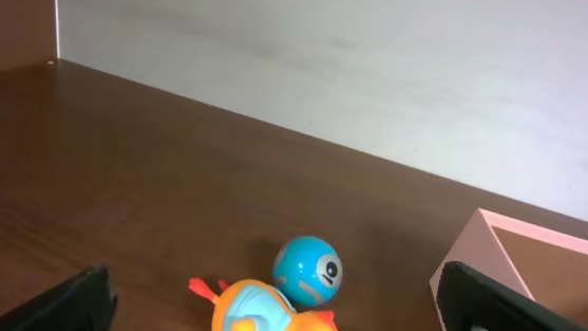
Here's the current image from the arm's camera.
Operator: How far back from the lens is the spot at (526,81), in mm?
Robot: The spot at (526,81) sits about 537 mm away.
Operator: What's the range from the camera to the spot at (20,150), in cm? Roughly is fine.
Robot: 38 cm from the camera.
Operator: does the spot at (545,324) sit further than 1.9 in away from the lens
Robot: Yes
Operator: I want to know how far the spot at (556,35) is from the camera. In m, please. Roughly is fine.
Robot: Its depth is about 0.51 m.
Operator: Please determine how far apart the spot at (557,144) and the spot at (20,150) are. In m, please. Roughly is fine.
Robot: It comes to 0.77 m.
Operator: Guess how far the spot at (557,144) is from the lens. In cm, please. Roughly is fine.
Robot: 57 cm or so.
